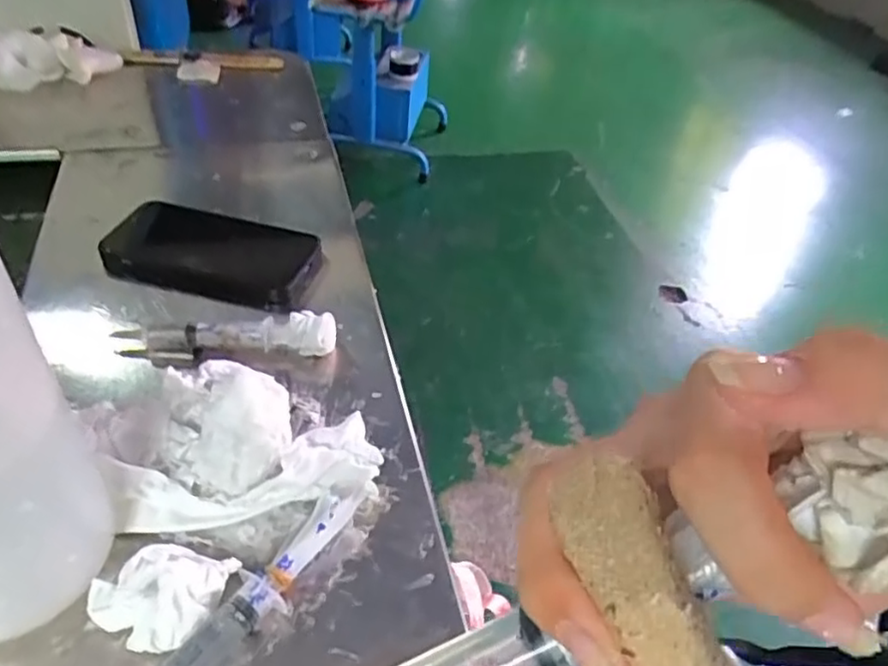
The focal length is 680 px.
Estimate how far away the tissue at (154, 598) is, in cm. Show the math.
Opposite edges: (87, 594), (222, 594)
Physical size across the view: about 6.1 cm
Size in the image = 222 - 87 = 135 px
Distance from the camera = focal length * physical size / size in the image = 680 * 6.1 / 135 = 30.7 cm
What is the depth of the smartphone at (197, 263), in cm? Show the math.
Opposite edges: (107, 233), (314, 278)
Physical size across the view: about 15.5 cm
Size in the image = sqrt((314 - 107)^2 + (278 - 233)^2) = 212 px
Distance from the camera = focal length * physical size / size in the image = 680 * 15.5 / 212 = 49.7 cm
